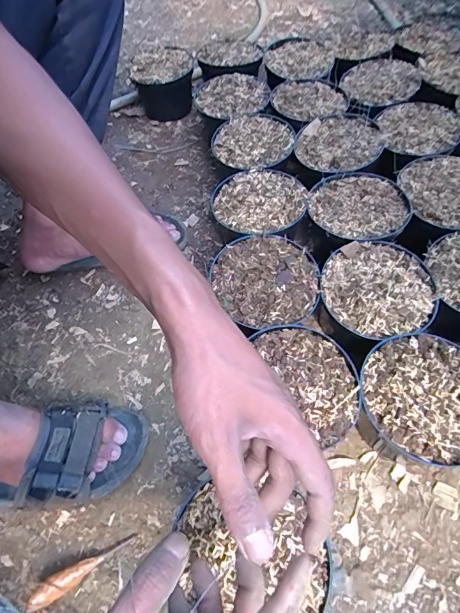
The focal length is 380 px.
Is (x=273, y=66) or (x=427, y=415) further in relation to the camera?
(x=273, y=66)

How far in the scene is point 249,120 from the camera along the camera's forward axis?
0.690 m

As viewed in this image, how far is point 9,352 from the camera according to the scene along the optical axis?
0.573m

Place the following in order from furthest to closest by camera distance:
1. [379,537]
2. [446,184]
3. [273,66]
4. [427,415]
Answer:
[273,66], [446,184], [379,537], [427,415]

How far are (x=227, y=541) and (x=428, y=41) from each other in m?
0.963

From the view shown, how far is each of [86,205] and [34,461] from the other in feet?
1.123

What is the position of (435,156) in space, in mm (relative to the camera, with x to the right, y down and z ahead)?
(334, -244, 609)

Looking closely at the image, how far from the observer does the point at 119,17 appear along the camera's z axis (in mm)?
469

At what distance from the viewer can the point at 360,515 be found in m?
0.465

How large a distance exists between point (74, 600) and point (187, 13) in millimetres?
1426

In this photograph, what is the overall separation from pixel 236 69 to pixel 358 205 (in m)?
0.425

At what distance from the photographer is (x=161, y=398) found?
1.801 ft

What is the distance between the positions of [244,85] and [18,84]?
600mm

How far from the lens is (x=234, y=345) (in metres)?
0.230

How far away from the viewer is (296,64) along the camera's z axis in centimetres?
78.0

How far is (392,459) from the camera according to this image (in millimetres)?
488

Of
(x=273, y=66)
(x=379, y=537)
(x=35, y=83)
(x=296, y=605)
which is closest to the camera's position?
(x=296, y=605)

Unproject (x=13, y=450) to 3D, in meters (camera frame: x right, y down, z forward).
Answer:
(-0.243, 0.161, 0.429)

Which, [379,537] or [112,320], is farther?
[112,320]

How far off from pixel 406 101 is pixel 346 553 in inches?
28.96

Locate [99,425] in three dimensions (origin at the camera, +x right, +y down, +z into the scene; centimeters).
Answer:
(-16.8, 15.3, 49.3)

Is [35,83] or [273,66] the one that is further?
[273,66]

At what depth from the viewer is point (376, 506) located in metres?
0.470
